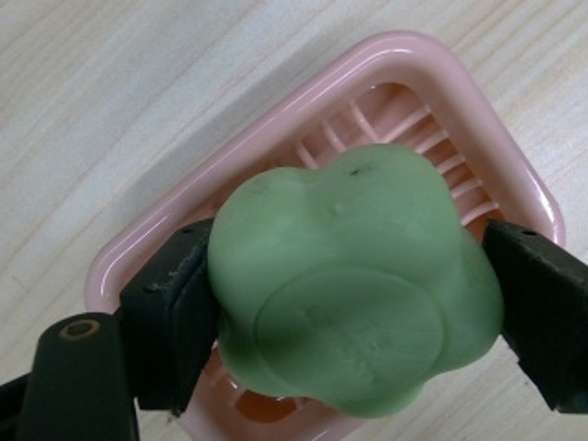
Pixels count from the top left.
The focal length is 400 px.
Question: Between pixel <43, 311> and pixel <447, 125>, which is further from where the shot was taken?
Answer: Looks like pixel <43, 311>.

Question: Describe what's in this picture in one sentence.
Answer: A green, lumpy, rounded object sits between two black gripper fingers over a pink slatted plastic dish on a light wood-grain surface.

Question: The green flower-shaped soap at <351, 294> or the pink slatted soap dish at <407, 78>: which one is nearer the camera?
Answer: The green flower-shaped soap is nearer the lens.

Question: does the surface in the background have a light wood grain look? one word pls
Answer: Yes

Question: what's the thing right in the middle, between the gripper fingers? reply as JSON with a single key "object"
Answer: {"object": "green lumpy object with rounded lobes"}

